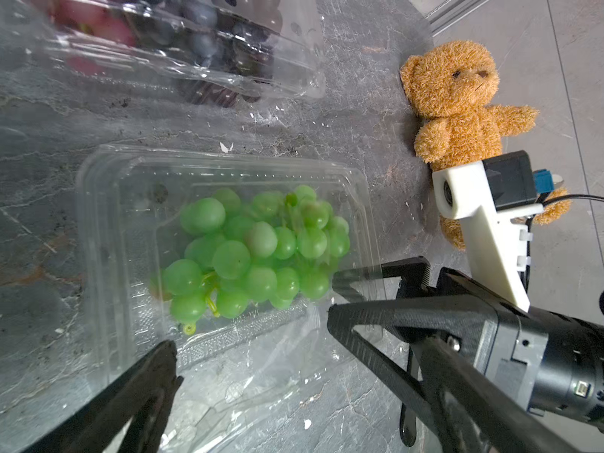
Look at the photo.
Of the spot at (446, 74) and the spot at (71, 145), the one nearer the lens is the spot at (71, 145).
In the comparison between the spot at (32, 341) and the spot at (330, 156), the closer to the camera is the spot at (32, 341).
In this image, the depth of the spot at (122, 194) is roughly 14.9 cm.
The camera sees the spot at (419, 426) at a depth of 32.8 cm.
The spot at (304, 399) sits 22.0 cm from the camera.
